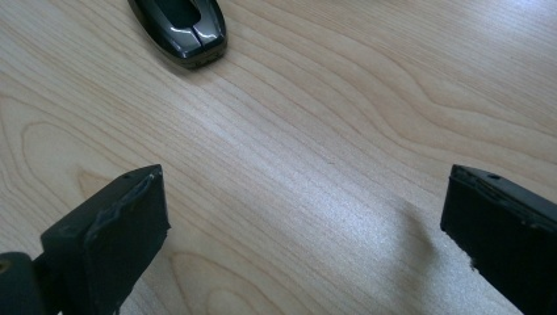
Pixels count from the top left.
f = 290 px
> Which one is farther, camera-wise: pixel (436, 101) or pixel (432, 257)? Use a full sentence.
Between pixel (436, 101) and pixel (432, 257), the one lying at greater depth is pixel (436, 101).
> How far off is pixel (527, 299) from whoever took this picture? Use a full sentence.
By my estimate, pixel (527, 299) is 6.4cm from the camera.
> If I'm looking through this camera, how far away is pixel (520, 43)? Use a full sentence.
The range from the camera to pixel (520, 43) is 14.1cm.
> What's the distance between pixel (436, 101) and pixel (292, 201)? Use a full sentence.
Pixel (436, 101) and pixel (292, 201) are 8.1cm apart.
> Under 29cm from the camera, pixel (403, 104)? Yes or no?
Yes.
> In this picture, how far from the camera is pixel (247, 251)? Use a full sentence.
The photo places pixel (247, 251) at a depth of 10.5cm.
